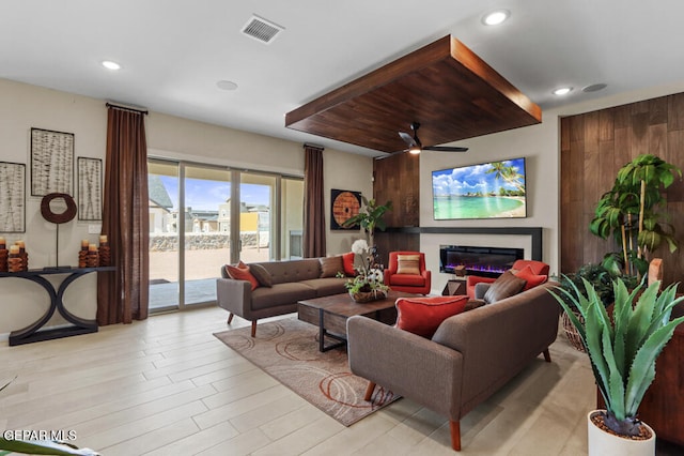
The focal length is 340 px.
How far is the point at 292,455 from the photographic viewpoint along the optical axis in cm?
195

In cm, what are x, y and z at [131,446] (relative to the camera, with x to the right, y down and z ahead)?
(-125, 130, 201)

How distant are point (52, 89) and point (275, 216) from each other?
11.5 ft

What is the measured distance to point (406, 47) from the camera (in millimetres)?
3229

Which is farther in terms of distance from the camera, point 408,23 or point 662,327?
point 408,23

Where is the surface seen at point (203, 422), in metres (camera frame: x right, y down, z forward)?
(-0.93, 1.30, 2.27)

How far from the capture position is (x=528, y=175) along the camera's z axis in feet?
17.1

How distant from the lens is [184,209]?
5.32 metres

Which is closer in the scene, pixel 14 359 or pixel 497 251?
pixel 14 359

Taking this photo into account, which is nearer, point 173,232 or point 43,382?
point 43,382

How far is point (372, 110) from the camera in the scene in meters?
3.96

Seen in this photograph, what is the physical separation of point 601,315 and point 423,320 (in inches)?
36.7

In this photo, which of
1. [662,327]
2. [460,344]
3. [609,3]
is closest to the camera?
[662,327]

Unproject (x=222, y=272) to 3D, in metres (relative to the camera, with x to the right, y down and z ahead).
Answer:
(-1.63, 0.61, 4.64)

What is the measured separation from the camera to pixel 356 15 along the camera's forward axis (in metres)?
2.76

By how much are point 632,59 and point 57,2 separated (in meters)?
5.23

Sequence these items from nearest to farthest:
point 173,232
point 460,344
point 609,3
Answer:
1. point 460,344
2. point 609,3
3. point 173,232

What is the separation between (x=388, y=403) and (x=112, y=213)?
4.26 m

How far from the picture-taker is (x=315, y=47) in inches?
128

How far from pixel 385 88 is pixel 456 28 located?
2.55 ft

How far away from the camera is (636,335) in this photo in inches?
65.2

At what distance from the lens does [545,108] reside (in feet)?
16.3

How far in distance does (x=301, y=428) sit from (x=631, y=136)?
5.23 metres
